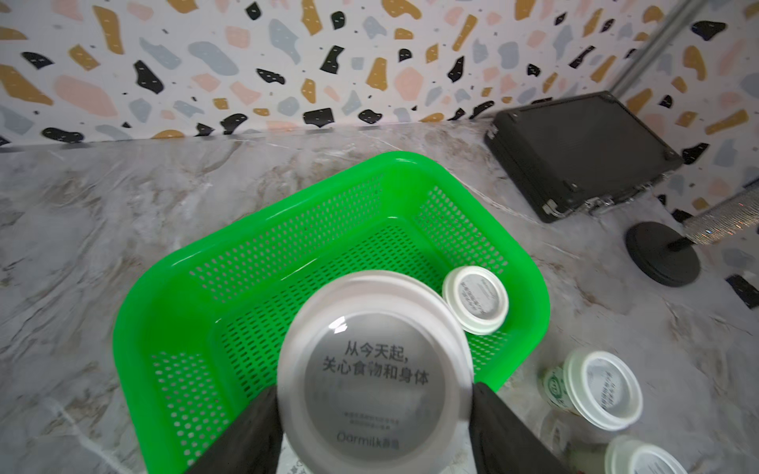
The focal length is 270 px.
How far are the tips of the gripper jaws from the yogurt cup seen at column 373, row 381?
1.2 centimeters
